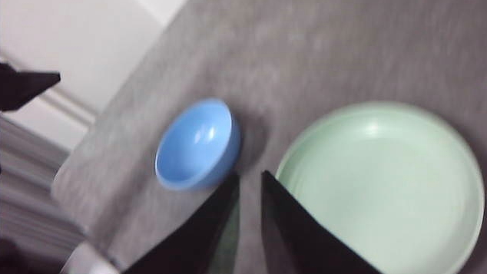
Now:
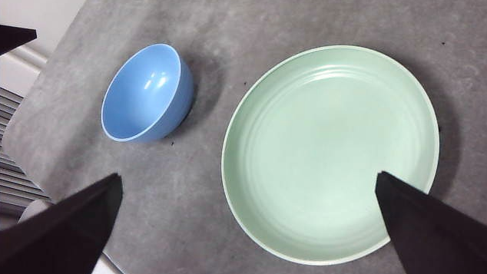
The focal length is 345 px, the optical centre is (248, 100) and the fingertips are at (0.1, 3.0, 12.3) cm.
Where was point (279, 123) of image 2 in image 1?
[323, 177]
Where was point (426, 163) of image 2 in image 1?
[468, 224]
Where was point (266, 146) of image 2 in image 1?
[312, 198]
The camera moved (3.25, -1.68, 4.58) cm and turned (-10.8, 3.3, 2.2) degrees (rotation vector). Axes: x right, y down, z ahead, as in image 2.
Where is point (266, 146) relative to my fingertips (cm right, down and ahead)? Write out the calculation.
Match in image 1: (312, 198)
Lens distortion: small
Without the rotation = (312, 198) rotated by (10.8, -3.3, -2.2) degrees = (292, 128)
Disparity in x = 292 - 266 = 26 px
Pixels from centre = 292 - 248 = 44 px
Depth = (focal length * move right - pixels from centre * move ahead) / disparity = (345 * 3.25 - 44 * 4.58) / 26 = (1121.25 - 201.52) / 26 = 919.73 / 26 = 35.4 cm
Right of the camera = (x - centre x) * depth / focal length = (266 - 248) * 35.4 / 345 = 1.8 cm
Down from the camera = (y - centre y) * depth / focal length = (146 - 100) * 35.4 / 345 = 4.7 cm
From the fingertips = (right, down, depth) - fingertips = (1.8, 4.7, 35.4) - (0.1, 3.0, 12.3) = (1.7, 1.7, 23.1) cm
Between the fingers? no
